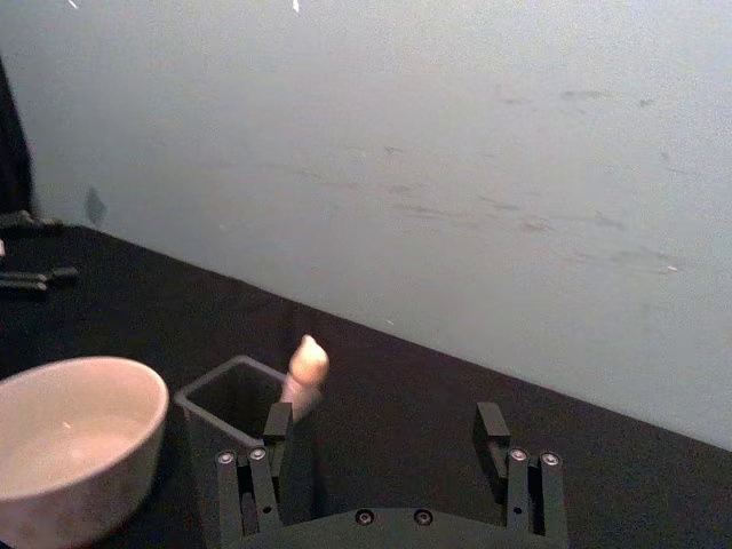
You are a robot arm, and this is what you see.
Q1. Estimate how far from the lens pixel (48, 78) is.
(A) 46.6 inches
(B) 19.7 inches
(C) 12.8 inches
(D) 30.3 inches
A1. (D) 30.3 inches

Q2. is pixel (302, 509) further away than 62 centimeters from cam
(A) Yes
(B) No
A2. (B) No

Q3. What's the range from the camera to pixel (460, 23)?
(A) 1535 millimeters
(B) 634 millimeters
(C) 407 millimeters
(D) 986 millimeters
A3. (C) 407 millimeters

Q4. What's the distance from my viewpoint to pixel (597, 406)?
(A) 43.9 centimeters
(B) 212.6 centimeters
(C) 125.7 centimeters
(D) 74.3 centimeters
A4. (A) 43.9 centimeters

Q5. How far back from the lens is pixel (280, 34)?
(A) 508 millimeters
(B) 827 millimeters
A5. (A) 508 millimeters

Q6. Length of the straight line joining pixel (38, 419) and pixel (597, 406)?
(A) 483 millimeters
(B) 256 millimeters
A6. (A) 483 millimeters

